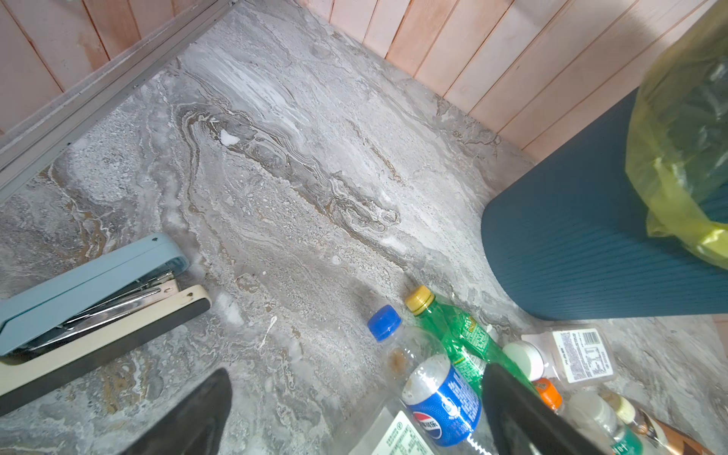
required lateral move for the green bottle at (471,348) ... right
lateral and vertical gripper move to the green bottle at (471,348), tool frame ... 124 mm to the right; 134 mm down
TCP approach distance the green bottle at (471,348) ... 129 mm
